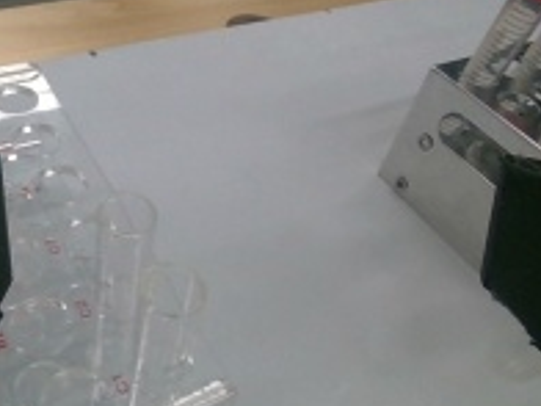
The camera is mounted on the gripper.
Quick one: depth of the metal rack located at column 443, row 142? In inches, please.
Around 12.1 in

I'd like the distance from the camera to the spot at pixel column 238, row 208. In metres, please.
Around 0.304 m

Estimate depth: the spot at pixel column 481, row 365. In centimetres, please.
Around 27.6 cm

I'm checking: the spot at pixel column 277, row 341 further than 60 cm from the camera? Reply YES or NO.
NO

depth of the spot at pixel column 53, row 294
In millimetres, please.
Around 166 mm

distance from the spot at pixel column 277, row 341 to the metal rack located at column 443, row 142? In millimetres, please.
Around 130 mm

